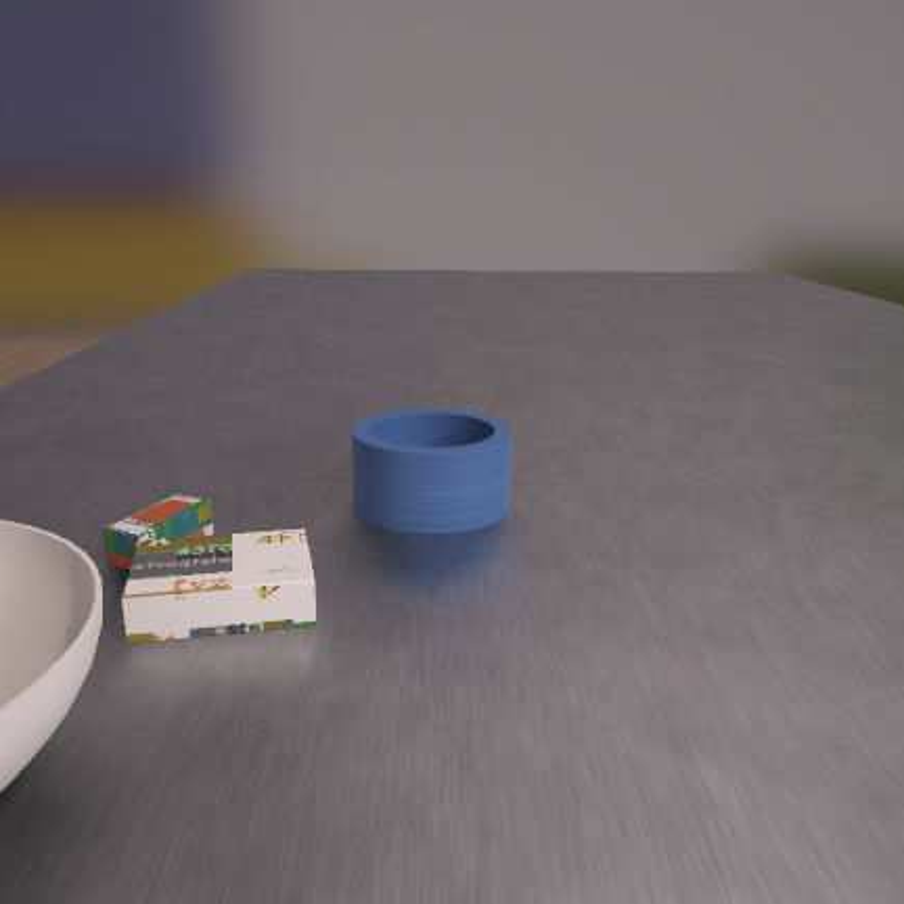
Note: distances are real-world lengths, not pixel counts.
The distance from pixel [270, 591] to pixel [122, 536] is 106 mm.
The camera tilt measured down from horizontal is 17°.
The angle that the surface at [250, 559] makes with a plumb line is 90°.
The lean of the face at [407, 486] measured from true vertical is 0°.
